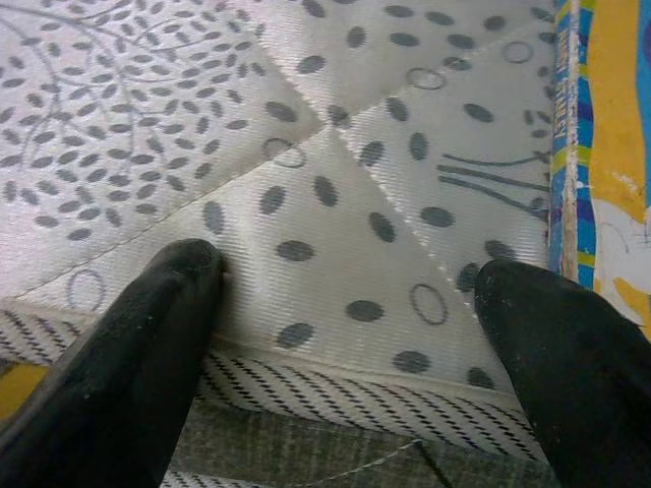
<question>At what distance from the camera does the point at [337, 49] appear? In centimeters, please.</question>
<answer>about 12 centimeters</answer>
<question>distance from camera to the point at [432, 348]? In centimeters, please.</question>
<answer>about 9 centimeters</answer>
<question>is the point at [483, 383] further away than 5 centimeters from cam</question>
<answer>yes</answer>
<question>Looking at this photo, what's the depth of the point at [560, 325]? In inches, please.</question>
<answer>about 3 inches</answer>
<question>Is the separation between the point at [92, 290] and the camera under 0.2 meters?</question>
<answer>yes</answer>
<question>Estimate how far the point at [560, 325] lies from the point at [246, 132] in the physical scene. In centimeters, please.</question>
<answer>about 9 centimeters</answer>
